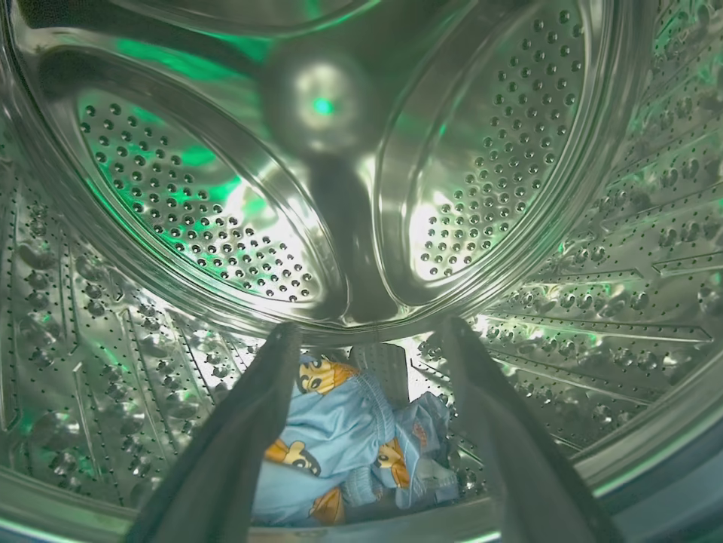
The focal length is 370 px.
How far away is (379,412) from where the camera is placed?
228 mm

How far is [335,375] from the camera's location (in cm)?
23.8

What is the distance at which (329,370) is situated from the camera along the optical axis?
0.24 metres

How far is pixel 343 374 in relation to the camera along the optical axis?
241mm

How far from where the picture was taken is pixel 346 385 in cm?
23.5

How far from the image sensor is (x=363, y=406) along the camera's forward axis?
22.7cm

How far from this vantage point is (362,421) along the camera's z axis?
0.22m
